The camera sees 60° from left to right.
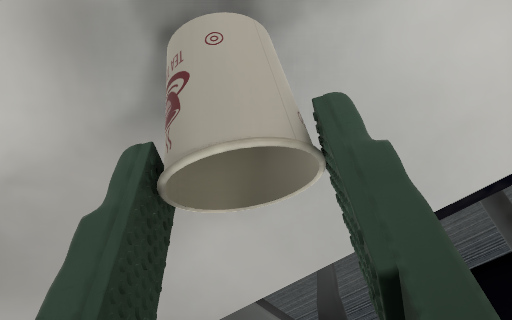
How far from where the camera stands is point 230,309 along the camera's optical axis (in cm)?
28.7

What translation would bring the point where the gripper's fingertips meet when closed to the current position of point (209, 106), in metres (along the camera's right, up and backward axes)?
(-0.007, 0.005, 0.035)

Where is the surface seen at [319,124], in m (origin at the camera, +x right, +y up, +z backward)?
(0.018, 0.010, -0.121)

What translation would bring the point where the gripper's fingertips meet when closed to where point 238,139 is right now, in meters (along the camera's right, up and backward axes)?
(0.001, -0.004, 0.043)

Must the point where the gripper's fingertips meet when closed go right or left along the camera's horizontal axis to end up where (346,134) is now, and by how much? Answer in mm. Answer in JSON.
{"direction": "right", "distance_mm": 27}

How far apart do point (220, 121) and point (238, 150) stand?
1.80 inches

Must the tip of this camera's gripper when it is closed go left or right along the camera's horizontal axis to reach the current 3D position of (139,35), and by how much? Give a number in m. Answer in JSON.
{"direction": "left", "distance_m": 0.037}

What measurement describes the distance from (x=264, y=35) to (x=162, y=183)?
0.055 m

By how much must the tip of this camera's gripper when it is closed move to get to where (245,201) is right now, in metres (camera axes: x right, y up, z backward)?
(0.002, -0.023, -0.003)

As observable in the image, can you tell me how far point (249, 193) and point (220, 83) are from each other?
4.8 cm

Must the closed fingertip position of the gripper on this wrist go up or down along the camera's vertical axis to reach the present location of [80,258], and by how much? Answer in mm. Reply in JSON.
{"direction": "down", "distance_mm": 29}

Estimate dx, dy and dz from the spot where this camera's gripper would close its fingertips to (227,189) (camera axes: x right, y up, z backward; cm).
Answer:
(-0.4, -1.8, -0.3)

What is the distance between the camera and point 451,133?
205 mm

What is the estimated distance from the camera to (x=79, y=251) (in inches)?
3.77

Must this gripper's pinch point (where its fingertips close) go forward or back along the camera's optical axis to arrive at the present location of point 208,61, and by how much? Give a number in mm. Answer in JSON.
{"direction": "back", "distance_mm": 27}

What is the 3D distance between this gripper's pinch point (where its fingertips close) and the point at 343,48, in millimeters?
59

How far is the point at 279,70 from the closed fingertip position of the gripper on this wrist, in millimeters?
28

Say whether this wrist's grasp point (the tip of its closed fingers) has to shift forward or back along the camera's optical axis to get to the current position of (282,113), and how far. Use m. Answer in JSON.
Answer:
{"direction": "back", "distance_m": 0.032}

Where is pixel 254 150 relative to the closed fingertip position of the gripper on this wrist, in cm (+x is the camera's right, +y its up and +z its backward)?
(0.5, -0.5, -0.7)

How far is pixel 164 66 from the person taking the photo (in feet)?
0.557
